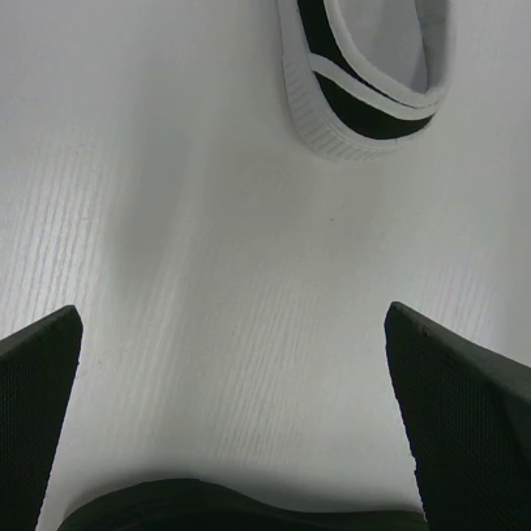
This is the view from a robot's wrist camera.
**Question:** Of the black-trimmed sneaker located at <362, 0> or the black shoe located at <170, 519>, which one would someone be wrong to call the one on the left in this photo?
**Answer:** the black-trimmed sneaker

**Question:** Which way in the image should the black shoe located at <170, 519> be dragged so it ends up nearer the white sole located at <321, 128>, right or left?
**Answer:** right

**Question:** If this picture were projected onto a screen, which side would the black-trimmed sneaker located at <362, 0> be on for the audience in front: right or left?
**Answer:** right

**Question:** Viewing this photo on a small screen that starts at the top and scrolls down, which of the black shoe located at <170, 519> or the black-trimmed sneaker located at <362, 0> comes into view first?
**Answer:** the black-trimmed sneaker

